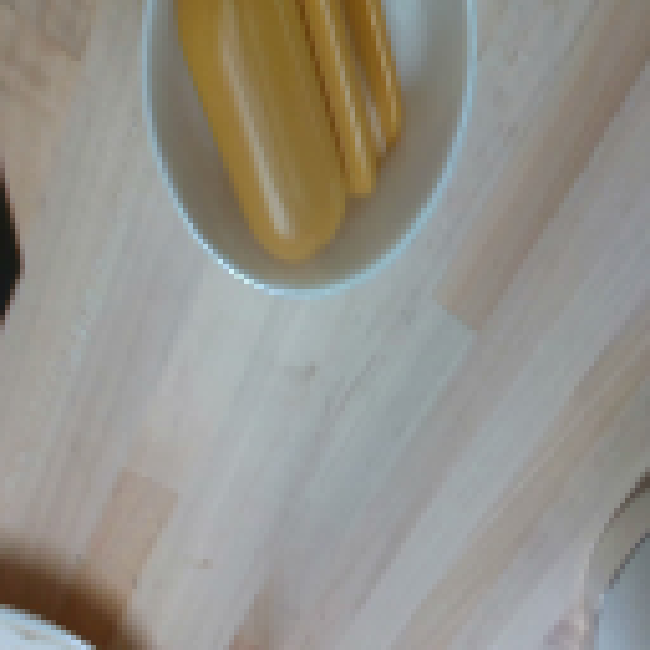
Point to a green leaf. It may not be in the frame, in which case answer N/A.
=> N/A
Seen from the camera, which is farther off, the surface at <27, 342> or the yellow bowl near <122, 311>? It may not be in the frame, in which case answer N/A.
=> N/A
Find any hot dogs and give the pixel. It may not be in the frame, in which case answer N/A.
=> <276, 129>
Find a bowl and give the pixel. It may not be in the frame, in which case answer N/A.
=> <190, 190>
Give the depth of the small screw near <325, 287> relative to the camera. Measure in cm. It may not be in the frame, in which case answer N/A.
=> N/A
